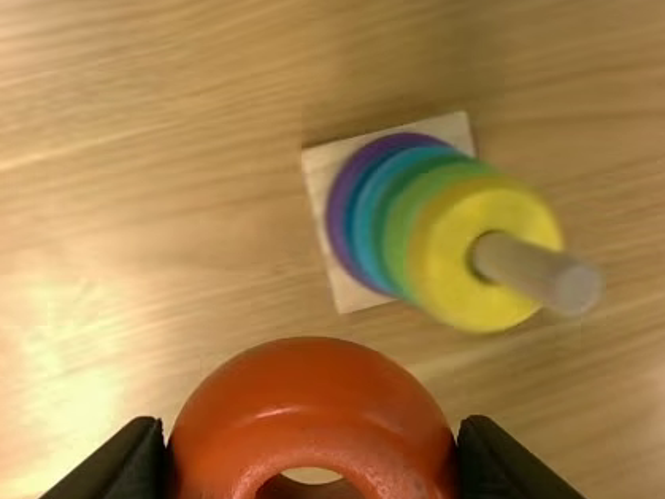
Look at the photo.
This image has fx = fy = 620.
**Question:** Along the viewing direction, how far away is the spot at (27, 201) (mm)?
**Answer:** 299 mm

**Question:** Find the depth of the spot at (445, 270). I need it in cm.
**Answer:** 18.9 cm

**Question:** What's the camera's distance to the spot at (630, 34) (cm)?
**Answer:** 33.0 cm

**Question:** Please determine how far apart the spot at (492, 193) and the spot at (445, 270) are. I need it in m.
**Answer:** 0.027 m

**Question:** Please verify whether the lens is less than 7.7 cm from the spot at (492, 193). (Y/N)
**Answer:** N

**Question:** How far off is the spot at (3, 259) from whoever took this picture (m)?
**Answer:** 0.301 m

